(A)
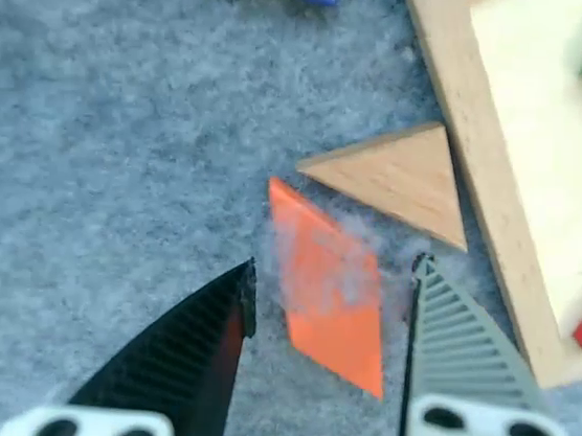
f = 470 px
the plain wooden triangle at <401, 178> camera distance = 0.108 metres.
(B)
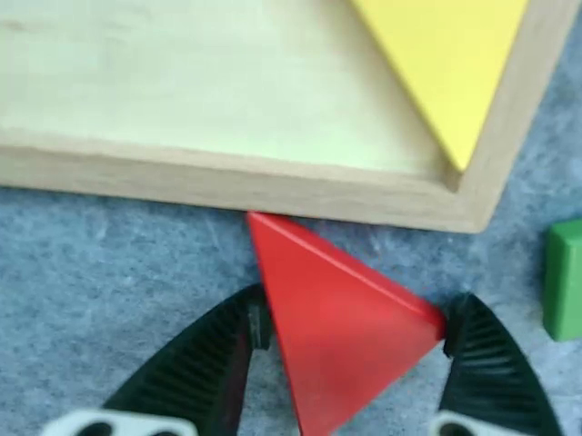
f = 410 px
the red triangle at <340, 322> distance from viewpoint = 0.110 metres.
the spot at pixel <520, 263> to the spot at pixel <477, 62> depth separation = 0.034 metres.
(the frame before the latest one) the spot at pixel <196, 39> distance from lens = 0.102 metres.
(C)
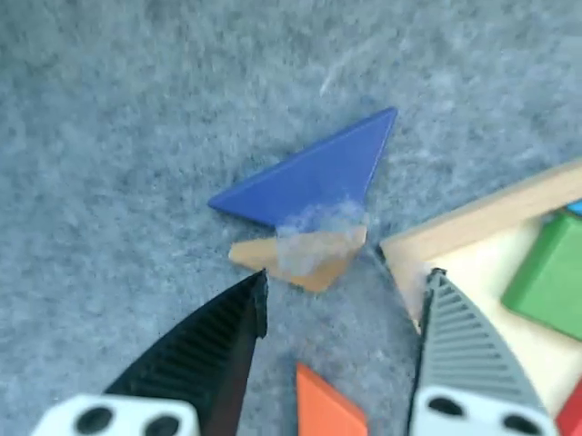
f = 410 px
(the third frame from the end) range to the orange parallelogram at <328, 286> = 0.116 metres.
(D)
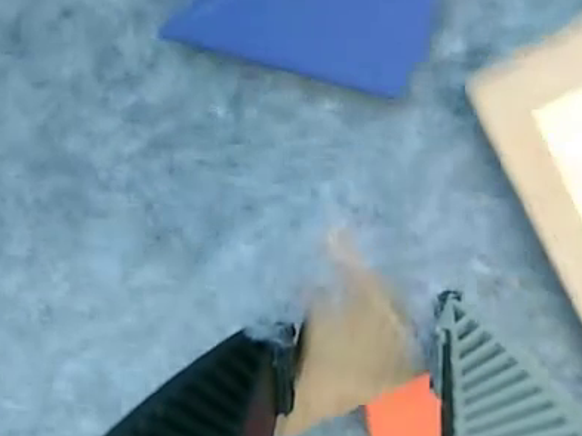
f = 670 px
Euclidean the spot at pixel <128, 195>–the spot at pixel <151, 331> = 0.037 metres.
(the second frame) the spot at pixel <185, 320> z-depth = 0.125 metres.
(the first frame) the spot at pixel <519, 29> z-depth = 0.100 metres.
